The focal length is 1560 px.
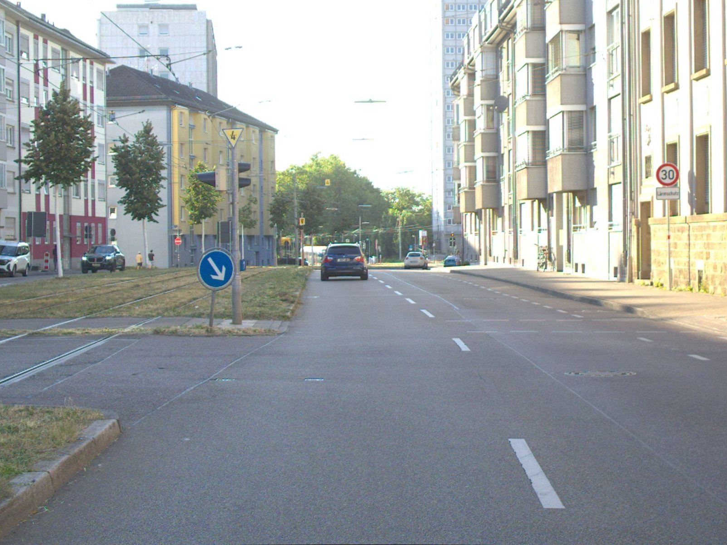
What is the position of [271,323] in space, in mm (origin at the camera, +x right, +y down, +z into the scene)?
(-1630, 897, 27519)

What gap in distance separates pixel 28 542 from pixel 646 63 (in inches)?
1557

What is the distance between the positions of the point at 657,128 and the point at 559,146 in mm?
18372

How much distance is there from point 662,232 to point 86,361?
2897 cm

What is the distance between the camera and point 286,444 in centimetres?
1141

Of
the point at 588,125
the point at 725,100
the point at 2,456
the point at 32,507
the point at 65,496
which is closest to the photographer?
the point at 32,507

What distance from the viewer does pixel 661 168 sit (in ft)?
146

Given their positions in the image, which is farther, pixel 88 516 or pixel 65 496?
pixel 65 496

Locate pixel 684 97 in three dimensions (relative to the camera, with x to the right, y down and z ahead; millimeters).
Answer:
(8428, -4574, 40945)

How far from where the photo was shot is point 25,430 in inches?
432

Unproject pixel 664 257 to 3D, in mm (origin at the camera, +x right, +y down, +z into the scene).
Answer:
(8699, -419, 44948)

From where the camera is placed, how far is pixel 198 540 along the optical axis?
7.79m

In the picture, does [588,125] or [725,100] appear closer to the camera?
[725,100]

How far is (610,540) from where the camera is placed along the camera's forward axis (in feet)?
26.1

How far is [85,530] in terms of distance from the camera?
798 centimetres

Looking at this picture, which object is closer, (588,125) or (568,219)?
(588,125)

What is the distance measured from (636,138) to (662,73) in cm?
277

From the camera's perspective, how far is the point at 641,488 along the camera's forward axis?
31.7 feet

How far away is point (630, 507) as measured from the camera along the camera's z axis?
29.4 ft

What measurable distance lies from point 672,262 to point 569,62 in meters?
15.1

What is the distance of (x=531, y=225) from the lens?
73577 mm

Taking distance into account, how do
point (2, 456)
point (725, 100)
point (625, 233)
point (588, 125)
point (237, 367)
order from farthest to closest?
point (588, 125) → point (625, 233) → point (725, 100) → point (237, 367) → point (2, 456)

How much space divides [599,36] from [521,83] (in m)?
23.2
